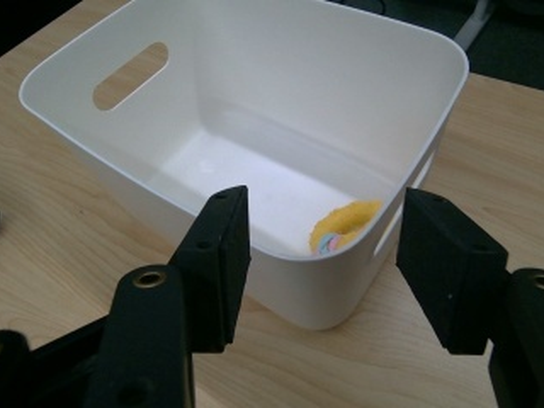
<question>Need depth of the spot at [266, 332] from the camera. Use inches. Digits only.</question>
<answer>11.3</answer>
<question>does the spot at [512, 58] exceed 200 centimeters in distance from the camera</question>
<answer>nope</answer>
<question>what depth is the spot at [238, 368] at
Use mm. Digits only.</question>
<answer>276</answer>
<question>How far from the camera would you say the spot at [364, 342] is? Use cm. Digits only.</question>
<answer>27.0</answer>
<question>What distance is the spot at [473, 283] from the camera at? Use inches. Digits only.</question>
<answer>2.8</answer>
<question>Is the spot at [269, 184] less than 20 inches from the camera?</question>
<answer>yep</answer>
